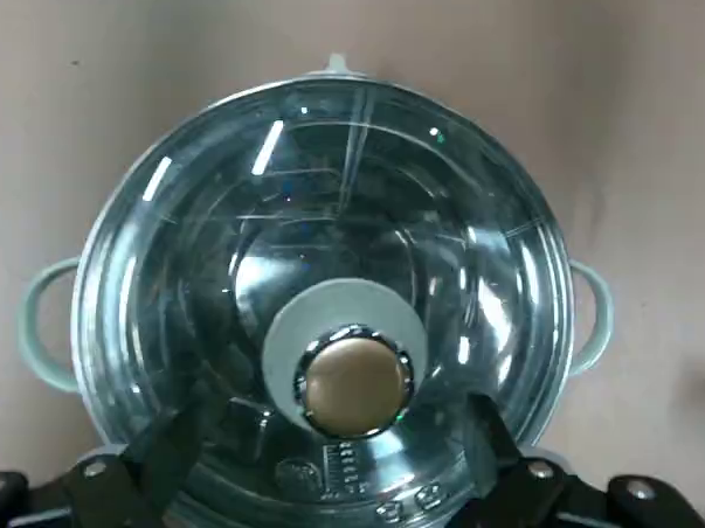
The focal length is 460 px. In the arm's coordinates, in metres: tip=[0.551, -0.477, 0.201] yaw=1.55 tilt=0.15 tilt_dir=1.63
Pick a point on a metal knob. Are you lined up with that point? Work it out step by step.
Metal knob: pixel (353, 381)
Where the gripper would land: (334, 394)
Error right in the image ≈ 0.007 m
Error up in the image ≈ 0.004 m
Image right, in the arm's axes = (cos(yaw), sin(yaw)) = (cos(1.55), sin(1.55)) = (0.021, 1.000)
Image up, in the arm's axes = (-sin(yaw), cos(yaw)) = (-1.000, 0.021)
Move = error right * image right + error up * image up = 0.007 * (0.021, 1.000) + 0.004 * (-1.000, 0.021) = (-0.004, 0.007) m
New position = tip + move = (0.551, -0.477) + (-0.004, 0.007) = (0.547, -0.470) m
Distance to move = sqrt((-0.004)^2 + 0.007^2) = 0.008 m
Lined up (within 0.02 m)? 0.008 < 0.02, so yes
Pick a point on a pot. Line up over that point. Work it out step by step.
Pot: pixel (330, 254)
Where the gripper would land: (334, 394)
Error right in the image ≈ 0.003 m
Error up in the image ≈ 0.042 m
Image right, in the arm's axes = (cos(yaw), sin(yaw)) = (cos(1.55), sin(1.55)) = (0.021, 1.000)
Image up, in the arm's axes = (-sin(yaw), cos(yaw)) = (-1.000, 0.021)
Move = error right * image right + error up * image up = 0.003 * (0.021, 1.000) + 0.042 * (-1.000, 0.021) = (-0.042, 0.004) m
New position = tip + move = (0.551, -0.477) + (-0.042, 0.004) = (0.509, -0.473) m
Distance to move = sqrt((-0.042)^2 + 0.004^2) = 0.042 m
Lined up before moving (within 0.02 m)? 0.042 >= 0.02, so no
